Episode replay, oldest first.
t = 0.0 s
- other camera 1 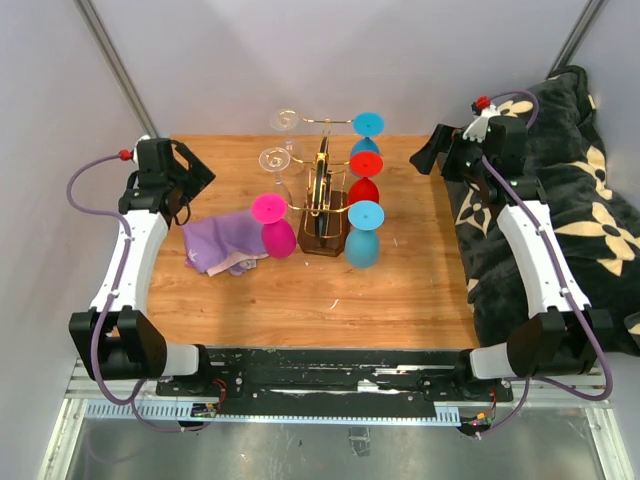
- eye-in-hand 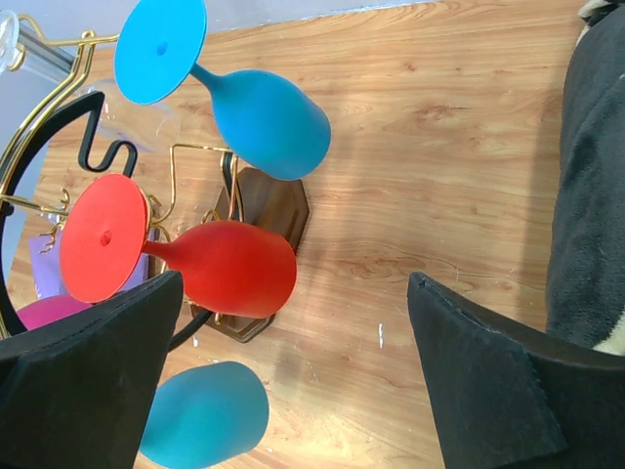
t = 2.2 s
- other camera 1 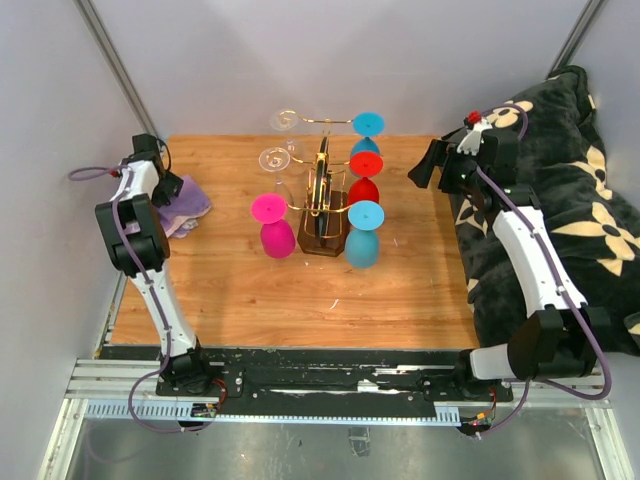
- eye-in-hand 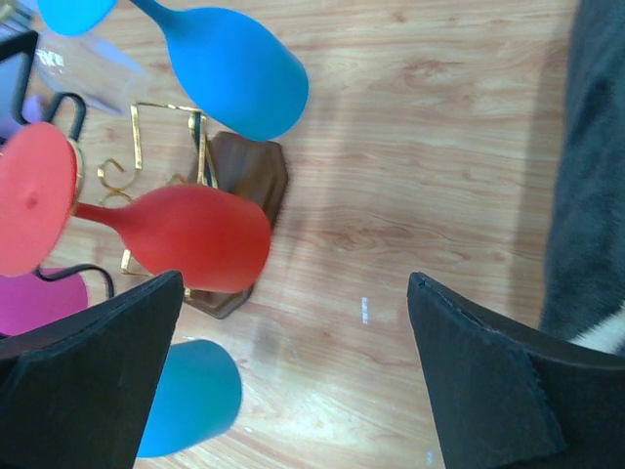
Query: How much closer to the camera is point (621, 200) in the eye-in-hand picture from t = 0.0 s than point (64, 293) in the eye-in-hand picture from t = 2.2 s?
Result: 18.6 cm.
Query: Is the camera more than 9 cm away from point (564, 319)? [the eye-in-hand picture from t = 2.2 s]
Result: Yes.
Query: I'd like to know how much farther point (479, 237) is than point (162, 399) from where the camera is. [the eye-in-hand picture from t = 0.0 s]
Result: 10.0 cm.
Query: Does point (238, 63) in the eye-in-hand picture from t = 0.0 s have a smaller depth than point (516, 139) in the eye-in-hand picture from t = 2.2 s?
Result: No.
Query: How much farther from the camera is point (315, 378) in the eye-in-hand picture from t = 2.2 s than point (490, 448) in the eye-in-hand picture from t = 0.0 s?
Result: 31.1 cm.
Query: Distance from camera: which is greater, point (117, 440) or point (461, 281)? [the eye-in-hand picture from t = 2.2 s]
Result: Point (461, 281).
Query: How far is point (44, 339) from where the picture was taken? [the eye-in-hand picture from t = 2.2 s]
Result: 8.2 cm.
